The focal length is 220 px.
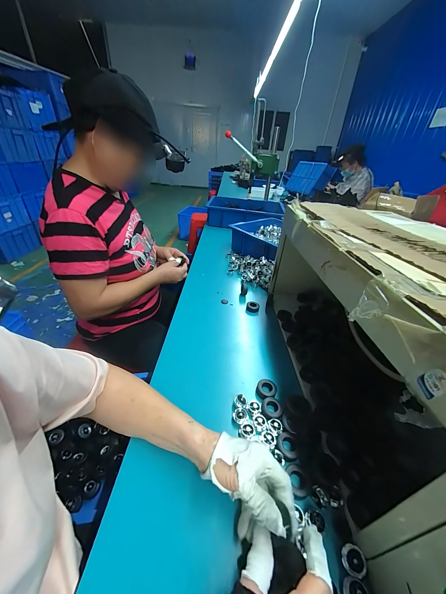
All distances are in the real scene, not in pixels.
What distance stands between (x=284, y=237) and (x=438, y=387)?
47.3 centimetres

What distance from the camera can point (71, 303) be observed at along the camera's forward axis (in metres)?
0.586

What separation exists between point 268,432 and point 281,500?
101mm

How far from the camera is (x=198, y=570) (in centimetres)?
25.3

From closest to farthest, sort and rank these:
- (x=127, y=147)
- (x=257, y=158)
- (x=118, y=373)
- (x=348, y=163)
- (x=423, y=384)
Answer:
(x=423, y=384) < (x=118, y=373) < (x=127, y=147) < (x=257, y=158) < (x=348, y=163)

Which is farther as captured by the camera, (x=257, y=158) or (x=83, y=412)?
(x=257, y=158)

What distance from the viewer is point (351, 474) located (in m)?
0.316

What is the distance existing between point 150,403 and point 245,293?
1.478 ft

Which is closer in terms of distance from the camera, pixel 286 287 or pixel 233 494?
pixel 233 494

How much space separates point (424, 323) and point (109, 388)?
1.320 feet

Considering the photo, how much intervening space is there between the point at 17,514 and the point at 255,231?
41.15 inches

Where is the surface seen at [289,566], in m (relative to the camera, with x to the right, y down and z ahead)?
(0.068, 0.276, 0.229)

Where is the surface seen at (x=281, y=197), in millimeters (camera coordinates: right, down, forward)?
(572, -971, 2191)

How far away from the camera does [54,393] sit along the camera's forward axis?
0.270 meters

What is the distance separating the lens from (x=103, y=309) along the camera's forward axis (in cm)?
61.8

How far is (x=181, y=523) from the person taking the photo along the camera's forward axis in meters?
0.294

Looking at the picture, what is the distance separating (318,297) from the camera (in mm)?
670

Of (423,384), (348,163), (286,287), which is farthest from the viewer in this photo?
(348,163)

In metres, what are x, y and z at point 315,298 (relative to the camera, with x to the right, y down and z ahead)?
(0.280, 0.004, 0.679)

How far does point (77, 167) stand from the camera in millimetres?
565

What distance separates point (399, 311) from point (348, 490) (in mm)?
260

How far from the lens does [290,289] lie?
71.3 centimetres

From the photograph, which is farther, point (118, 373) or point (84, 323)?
point (84, 323)
